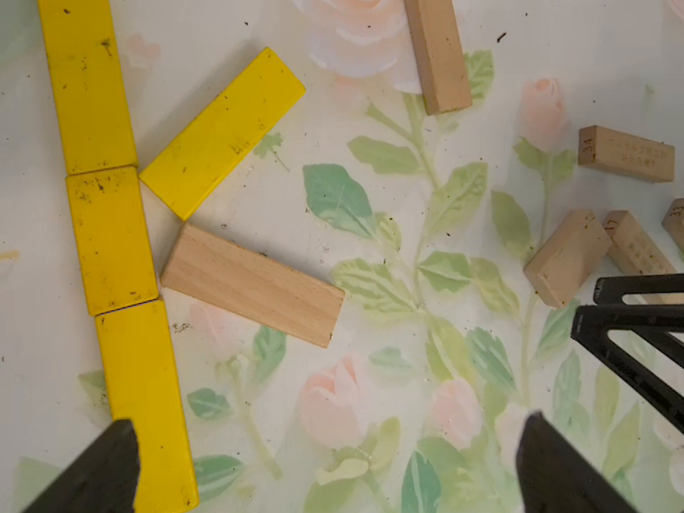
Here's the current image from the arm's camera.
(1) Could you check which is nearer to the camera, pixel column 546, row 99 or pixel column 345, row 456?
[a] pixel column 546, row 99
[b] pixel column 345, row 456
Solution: b
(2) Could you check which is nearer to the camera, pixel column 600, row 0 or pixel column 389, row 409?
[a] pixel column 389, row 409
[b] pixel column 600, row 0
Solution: a
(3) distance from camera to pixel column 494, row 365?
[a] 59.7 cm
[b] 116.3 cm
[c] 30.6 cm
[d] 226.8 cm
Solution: c
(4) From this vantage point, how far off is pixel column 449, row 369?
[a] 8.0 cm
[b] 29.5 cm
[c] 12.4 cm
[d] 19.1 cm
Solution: b
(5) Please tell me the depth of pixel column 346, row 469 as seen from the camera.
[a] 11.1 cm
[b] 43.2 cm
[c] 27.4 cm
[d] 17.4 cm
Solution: c
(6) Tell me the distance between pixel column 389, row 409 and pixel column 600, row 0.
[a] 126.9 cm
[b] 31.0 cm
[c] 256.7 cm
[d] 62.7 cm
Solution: b
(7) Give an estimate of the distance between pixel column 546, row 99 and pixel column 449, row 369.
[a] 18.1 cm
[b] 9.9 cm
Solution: a
